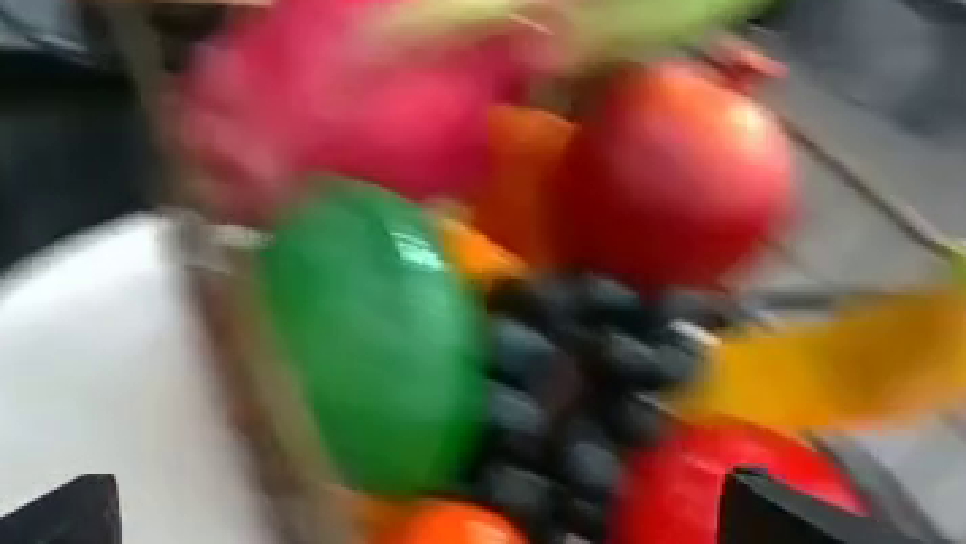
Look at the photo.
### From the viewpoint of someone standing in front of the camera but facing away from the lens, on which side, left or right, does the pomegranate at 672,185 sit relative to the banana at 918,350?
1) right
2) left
2)

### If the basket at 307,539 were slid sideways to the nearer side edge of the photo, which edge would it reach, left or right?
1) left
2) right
1)

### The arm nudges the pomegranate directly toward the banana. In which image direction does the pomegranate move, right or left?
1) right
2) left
1)

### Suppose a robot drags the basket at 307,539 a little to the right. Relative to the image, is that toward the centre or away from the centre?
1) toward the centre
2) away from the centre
1)

